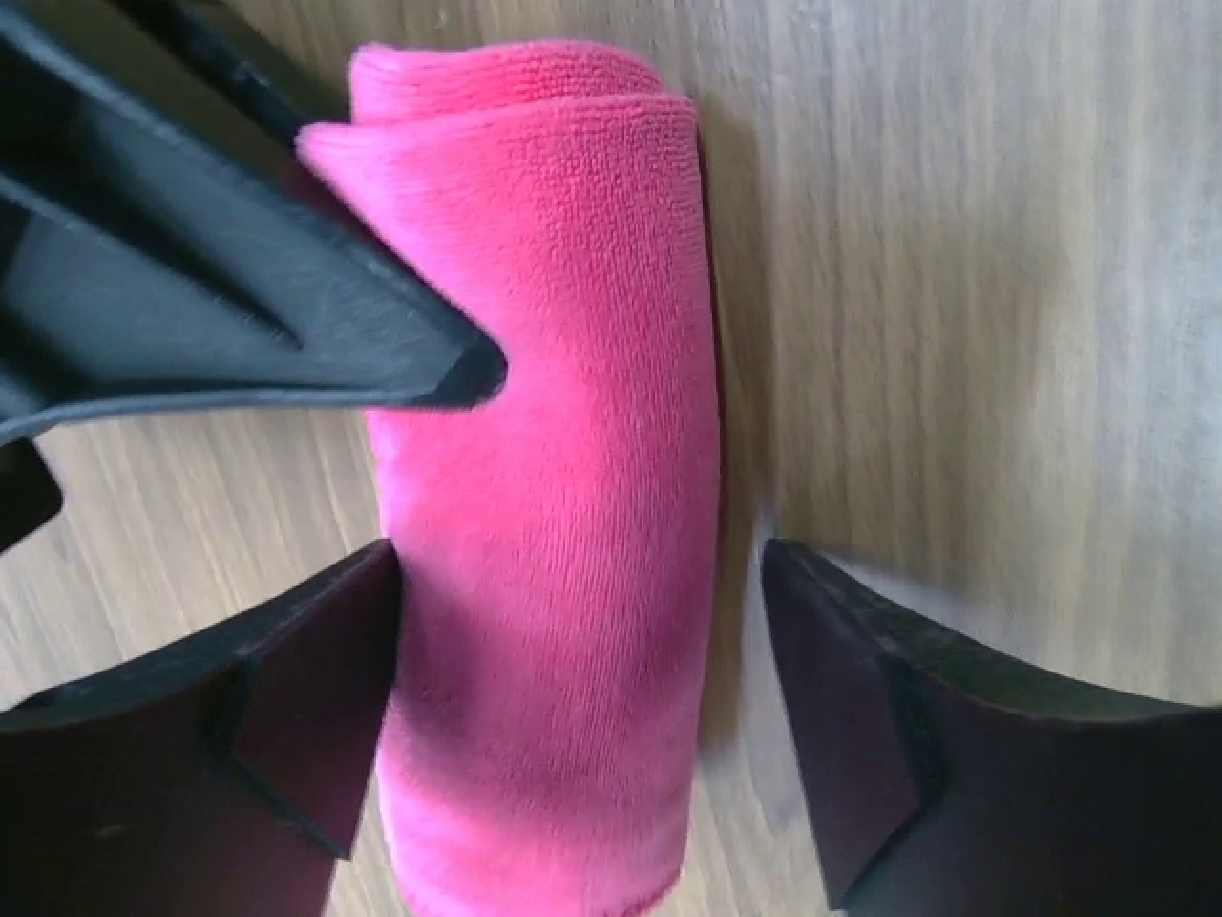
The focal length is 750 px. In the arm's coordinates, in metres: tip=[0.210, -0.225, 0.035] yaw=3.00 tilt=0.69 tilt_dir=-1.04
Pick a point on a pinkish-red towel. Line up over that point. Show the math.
Pinkish-red towel: at (527, 172)
Where the gripper would land: (587, 550)
Offset right in the picture ≈ 0.000 m
Offset up in the picture ≈ 0.071 m
Picture right, in the arm's axes = (cos(yaw), sin(yaw)) = (cos(3.00), sin(3.00)) = (-0.990, 0.141)
Picture up, in the arm's axes = (-sin(yaw), cos(yaw)) = (-0.141, -0.990)
Move = offset right × picture right + offset up × picture up = 0.000 × (-0.990, 0.141) + 0.071 × (-0.141, -0.990) = (-0.010, -0.070) m
Target = tip + move = (0.210, -0.225) + (-0.010, -0.070) = (0.200, -0.295) m
Length of the move = √((-0.010)² + (-0.070)²) = 0.071 m
Lined up already (within 0.02 m)? 0.071 ≥ 0.02, so no
